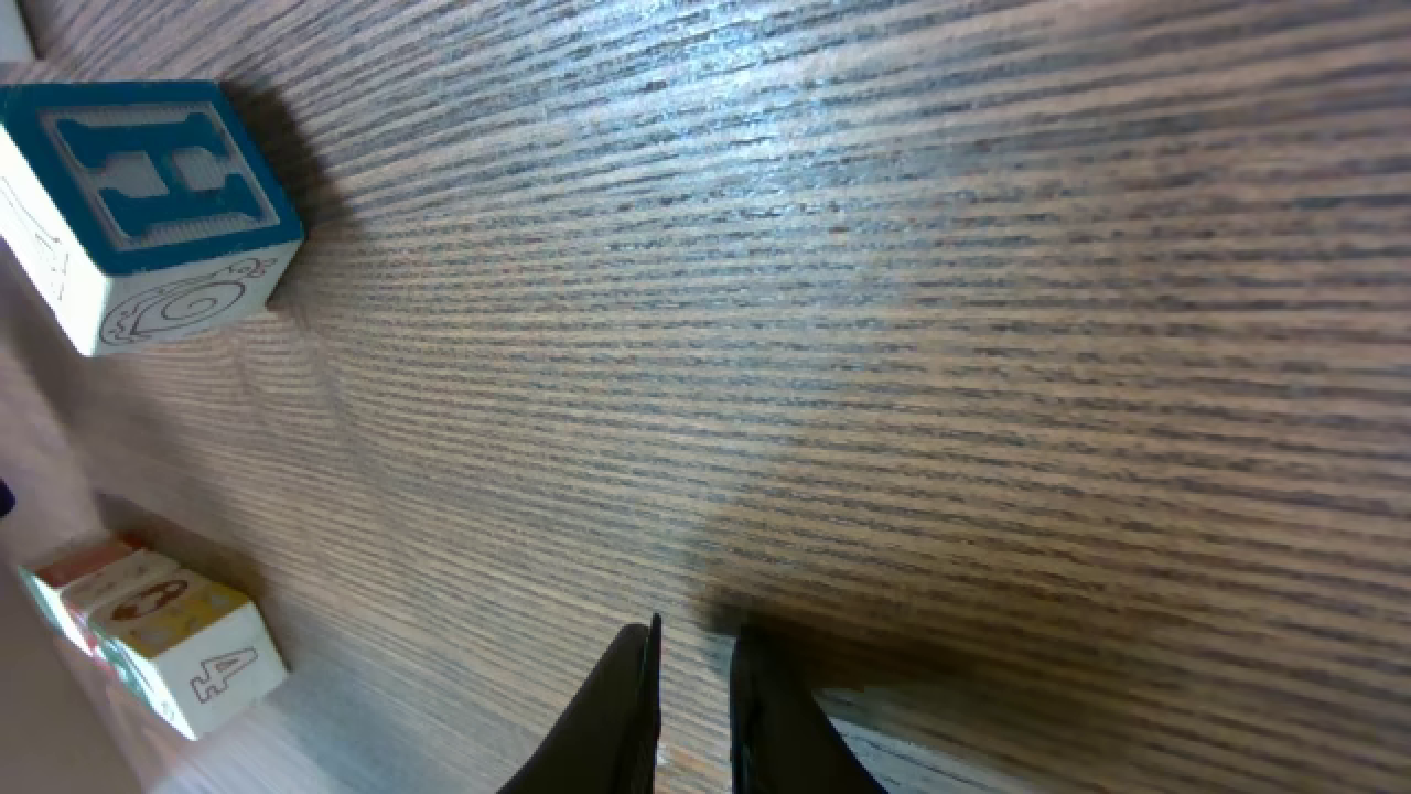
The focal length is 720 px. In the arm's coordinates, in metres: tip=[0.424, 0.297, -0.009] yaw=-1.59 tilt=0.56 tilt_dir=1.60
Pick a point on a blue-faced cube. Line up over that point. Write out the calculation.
Blue-faced cube: at (148, 221)
Spot straight below the gripper: (718, 631)
Gap right in the image ≈ -0.085 m
Gap up in the image ≈ 0.050 m
Image right, in the arm's axes = (cos(yaw), sin(yaw)) = (cos(-1.59), sin(-1.59)) = (-0.019, -1.000)
Image up, in the arm's axes = (-sin(yaw), cos(yaw)) = (1.000, -0.019)
Move = gap right × image right + gap up × image up = -0.085 × (-0.019, -1.000) + 0.050 × (1.000, -0.019) = (0.052, 0.084) m
Target = tip + move = (0.424, 0.297) + (0.052, 0.084) = (0.476, 0.381) m
Length of the move = √(0.052² + 0.084²) = 0.099 m
Lined up before the move (within 0.02 m)? 0.099 ≥ 0.02, so no
